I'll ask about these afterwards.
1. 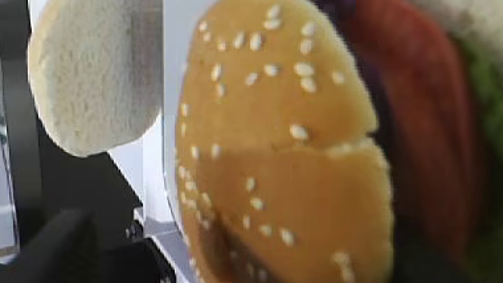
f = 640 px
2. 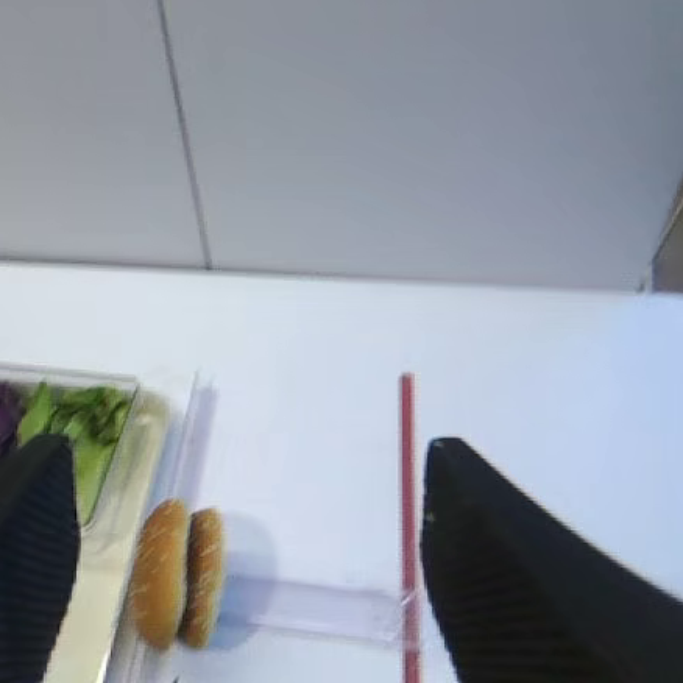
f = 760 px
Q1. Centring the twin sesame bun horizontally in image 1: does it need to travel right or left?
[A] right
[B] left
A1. A

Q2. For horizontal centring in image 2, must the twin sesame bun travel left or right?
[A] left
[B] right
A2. B

